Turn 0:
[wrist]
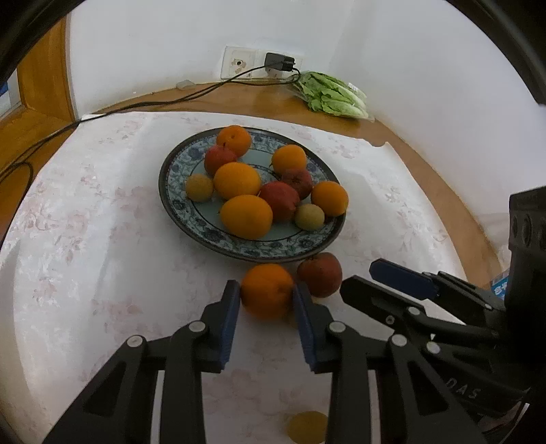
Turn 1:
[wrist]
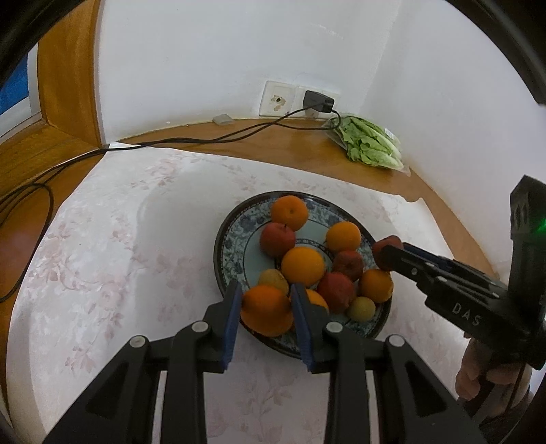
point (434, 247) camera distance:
26.9 centimeters
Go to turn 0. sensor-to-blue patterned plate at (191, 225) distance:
14.7 centimeters
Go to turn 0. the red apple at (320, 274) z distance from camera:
13.3 centimeters
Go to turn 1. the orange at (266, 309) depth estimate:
11.3 centimeters
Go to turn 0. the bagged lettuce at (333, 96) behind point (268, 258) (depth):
23.9 centimeters
